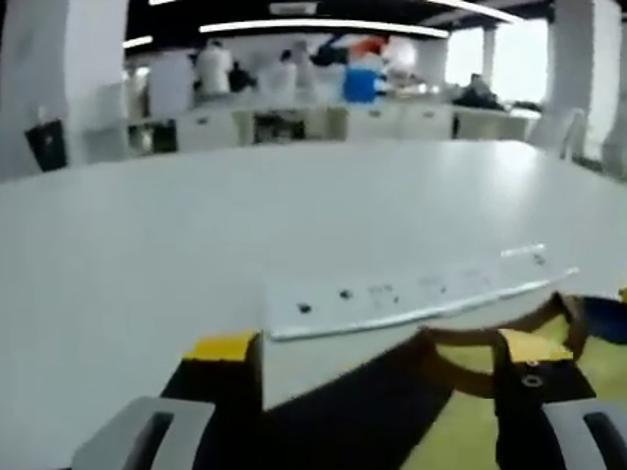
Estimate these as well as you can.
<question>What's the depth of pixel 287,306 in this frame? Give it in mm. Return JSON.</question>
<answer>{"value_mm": 232}</answer>
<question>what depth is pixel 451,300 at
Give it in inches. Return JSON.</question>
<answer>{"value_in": 8.7}</answer>
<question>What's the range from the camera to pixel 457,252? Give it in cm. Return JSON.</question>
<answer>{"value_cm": 28.1}</answer>
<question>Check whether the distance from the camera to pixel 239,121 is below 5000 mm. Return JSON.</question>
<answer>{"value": true}</answer>
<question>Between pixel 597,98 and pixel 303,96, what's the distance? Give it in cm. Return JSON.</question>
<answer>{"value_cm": 347.5}</answer>
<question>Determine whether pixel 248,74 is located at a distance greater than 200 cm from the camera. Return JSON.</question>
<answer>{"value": true}</answer>
